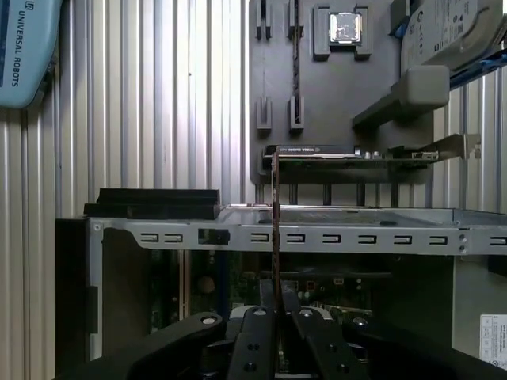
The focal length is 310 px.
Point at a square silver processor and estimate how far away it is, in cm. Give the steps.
Location: (344, 23)
Edges: (329, 28), (360, 28)
Apparent span = 360 − 329 = 31 px
Real span ≈ 3.4 cm
Depth = focal length × real span ÷ apparent span = 310 × 3.4 ÷ 31 = 34.0 cm
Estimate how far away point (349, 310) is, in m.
0.346
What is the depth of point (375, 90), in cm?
35.1
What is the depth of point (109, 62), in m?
0.363
